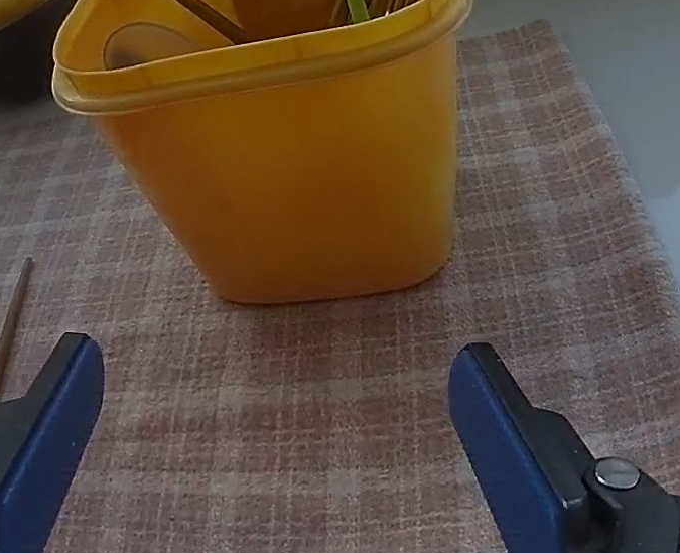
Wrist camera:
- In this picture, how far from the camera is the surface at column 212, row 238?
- ~0.239 m.
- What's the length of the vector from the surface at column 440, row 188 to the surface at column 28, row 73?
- ~0.349 m.
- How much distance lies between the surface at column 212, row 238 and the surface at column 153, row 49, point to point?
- ~0.081 m.
